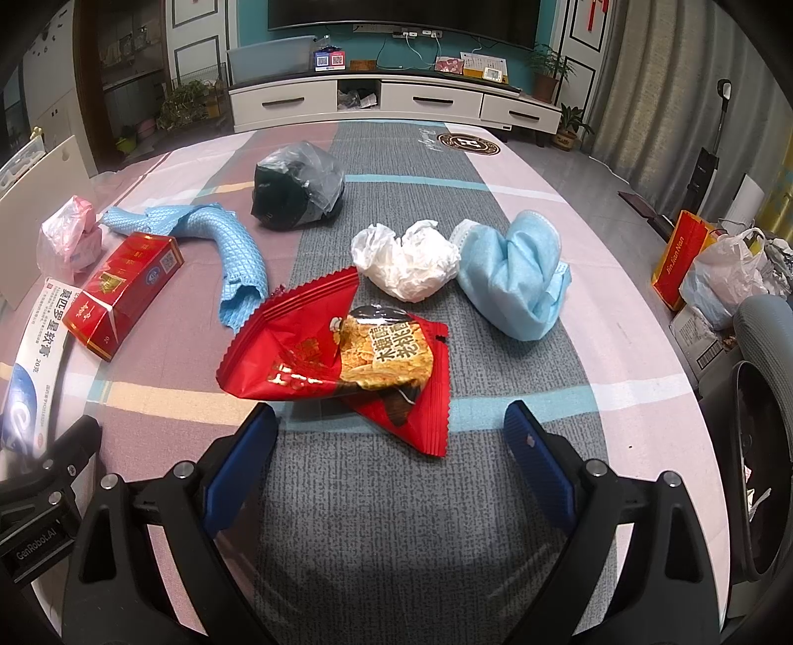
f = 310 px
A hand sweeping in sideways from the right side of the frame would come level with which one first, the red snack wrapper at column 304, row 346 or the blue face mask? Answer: the blue face mask
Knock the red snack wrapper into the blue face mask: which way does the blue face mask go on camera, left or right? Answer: right
